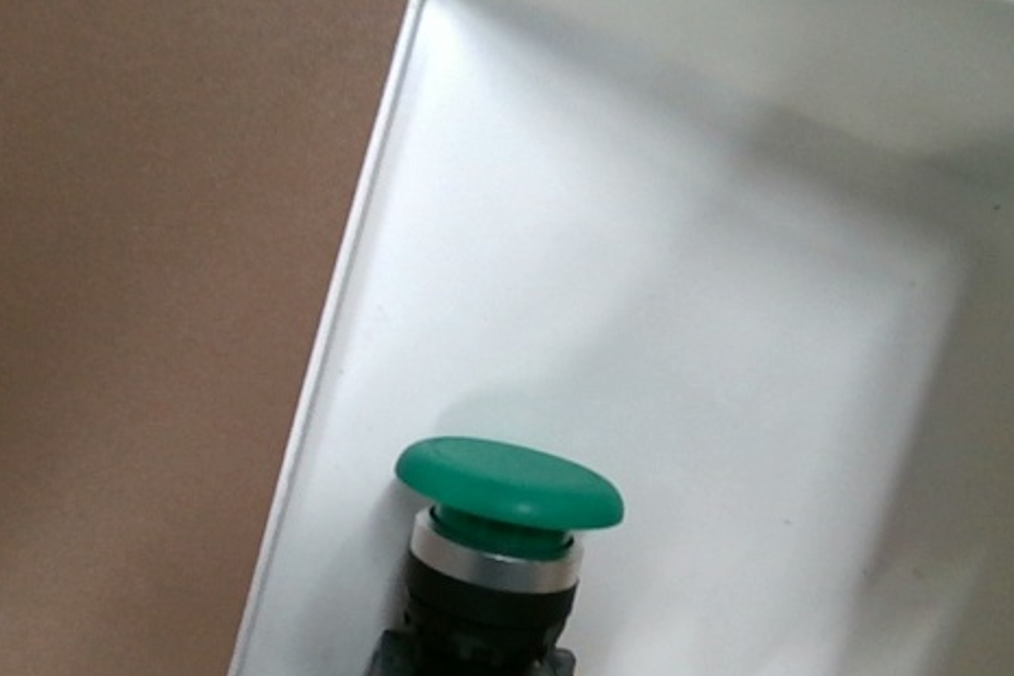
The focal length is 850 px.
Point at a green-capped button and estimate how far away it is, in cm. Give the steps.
Position in the image: (509, 500)
Opposite edges: (394, 471), (608, 525)
Span in the image = sqrt((608 - 394)^2 + (525 - 471)^2) = 221 px
Real span: about 3.5 cm
Distance from the camera = focal length * real span / span in the image = 850 * 3.5 / 221 = 13.5 cm
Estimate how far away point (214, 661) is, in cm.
24.0
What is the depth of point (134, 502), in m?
0.23
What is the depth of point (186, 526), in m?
0.23
